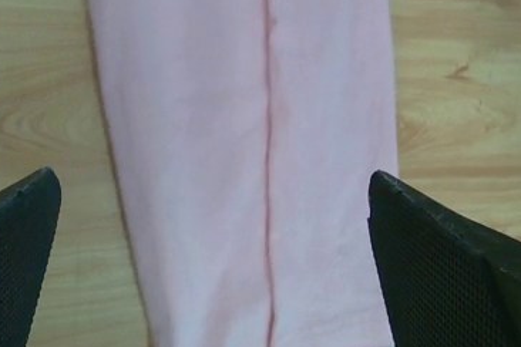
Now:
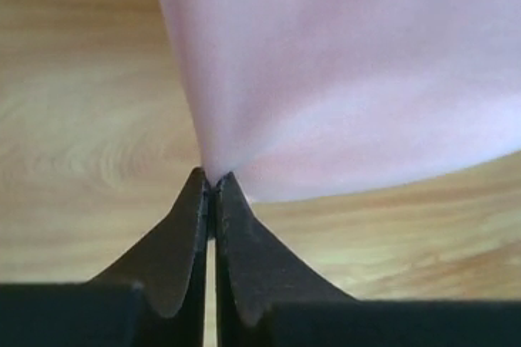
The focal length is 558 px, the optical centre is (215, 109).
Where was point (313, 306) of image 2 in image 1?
on the gripper
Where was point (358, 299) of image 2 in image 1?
on the gripper
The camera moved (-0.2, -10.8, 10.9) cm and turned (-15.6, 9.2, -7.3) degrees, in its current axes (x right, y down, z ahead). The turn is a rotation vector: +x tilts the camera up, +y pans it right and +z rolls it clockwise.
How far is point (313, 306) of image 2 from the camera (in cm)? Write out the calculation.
Same point in image 1: it moves with the camera, so can't triangulate
Depth ≈ 3.3 cm
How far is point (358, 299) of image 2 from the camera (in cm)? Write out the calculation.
Same point in image 1: it moves with the camera, so can't triangulate
Depth ≈ 3.3 cm
